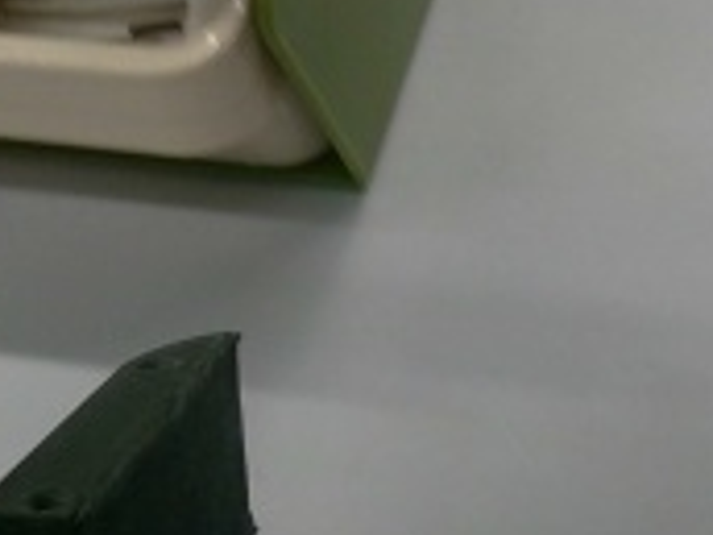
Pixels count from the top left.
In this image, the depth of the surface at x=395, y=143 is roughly 22.8cm.
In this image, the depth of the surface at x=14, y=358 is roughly 20.0cm.
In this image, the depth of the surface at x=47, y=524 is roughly 6.8cm.
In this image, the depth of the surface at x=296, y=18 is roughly 15.9cm.
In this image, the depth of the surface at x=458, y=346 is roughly 18.5cm.
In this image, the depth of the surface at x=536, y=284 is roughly 19.2cm.
